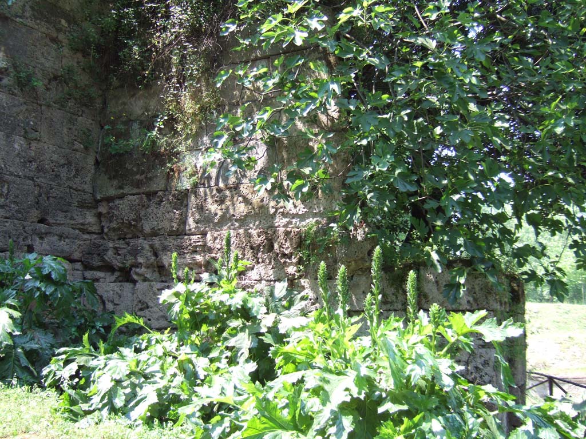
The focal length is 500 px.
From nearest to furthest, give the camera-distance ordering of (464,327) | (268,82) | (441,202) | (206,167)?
1. (464,327)
2. (441,202)
3. (268,82)
4. (206,167)

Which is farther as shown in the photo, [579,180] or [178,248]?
[178,248]

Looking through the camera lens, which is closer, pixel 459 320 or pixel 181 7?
pixel 459 320

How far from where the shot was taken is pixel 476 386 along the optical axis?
203 centimetres

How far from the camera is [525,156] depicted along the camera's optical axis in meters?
3.05

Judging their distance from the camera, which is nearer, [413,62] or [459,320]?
[459,320]

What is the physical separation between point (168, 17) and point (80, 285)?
237 cm

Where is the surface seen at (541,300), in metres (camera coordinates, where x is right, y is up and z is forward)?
(2.92, -0.96, 5.93)

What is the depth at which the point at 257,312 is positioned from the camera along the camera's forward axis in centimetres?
269

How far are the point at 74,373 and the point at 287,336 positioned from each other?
127cm

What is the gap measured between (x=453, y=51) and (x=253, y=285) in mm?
2055

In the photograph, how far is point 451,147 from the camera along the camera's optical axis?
314 centimetres

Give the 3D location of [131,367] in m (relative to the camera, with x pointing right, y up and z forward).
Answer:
(-0.88, -0.80, 2.74)

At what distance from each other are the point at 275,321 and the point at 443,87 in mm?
1559

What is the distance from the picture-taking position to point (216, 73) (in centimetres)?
393

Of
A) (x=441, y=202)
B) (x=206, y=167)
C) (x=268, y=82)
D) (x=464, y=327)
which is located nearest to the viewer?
(x=464, y=327)

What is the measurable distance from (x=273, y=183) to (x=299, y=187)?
0.28 m

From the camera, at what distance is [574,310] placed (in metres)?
5.67

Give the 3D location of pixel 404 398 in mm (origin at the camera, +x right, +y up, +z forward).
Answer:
(433, -693, 1952)

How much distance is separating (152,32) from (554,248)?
150 inches

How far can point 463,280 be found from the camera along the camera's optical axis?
277cm

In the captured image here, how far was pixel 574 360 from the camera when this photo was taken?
5.38 metres

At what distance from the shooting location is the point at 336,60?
11.4 ft
